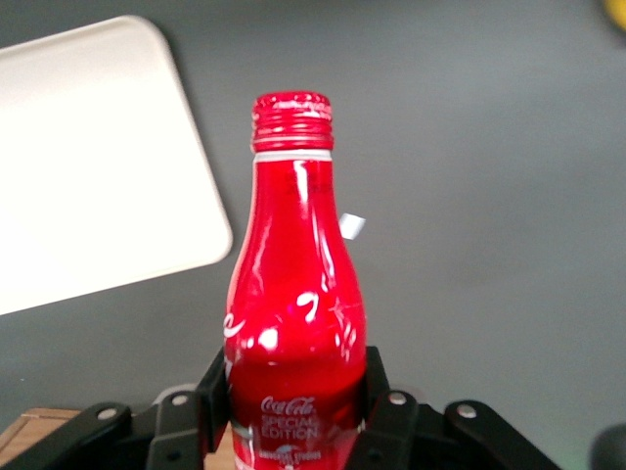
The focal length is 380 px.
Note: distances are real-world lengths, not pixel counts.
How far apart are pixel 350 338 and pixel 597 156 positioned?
1.497 ft

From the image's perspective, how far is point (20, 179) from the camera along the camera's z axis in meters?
0.411

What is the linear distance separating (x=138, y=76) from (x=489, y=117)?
0.374 m

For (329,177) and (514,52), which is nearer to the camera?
(329,177)

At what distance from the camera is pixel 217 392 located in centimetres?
12.2

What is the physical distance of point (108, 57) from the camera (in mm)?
375

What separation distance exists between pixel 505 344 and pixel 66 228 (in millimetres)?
573

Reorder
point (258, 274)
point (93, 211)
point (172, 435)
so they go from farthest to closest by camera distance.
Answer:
1. point (93, 211)
2. point (258, 274)
3. point (172, 435)

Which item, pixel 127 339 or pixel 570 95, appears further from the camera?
pixel 127 339

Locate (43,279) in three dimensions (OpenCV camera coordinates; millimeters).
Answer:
(-330, 53, 450)

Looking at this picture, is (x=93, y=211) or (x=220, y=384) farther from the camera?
(x=93, y=211)

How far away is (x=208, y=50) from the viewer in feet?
1.240

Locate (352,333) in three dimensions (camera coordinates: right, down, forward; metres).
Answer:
(0.011, 0.031, 0.121)

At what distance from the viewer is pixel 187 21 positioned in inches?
14.50

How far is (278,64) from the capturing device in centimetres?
38.5

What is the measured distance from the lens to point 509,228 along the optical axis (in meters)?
0.454

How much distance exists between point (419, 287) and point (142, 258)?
339mm

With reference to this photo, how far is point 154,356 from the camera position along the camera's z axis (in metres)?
0.494

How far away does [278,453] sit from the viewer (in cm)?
11.6

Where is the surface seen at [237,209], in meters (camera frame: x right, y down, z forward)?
(-0.092, -0.030, 0.432)

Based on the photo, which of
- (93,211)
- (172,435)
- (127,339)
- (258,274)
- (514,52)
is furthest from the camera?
(127,339)

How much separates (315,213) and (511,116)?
38.2 centimetres

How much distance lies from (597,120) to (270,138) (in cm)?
45.3
